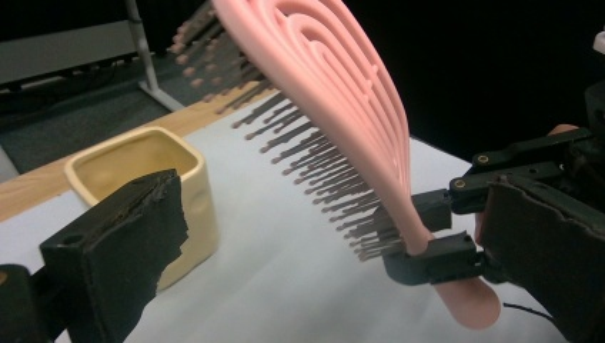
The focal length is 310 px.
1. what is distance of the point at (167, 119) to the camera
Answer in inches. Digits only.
20
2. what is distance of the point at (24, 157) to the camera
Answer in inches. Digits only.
50
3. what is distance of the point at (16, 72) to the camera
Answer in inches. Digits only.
50
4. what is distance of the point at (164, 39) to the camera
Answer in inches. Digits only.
80
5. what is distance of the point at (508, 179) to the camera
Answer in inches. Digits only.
3
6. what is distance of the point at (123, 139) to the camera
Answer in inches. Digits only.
10
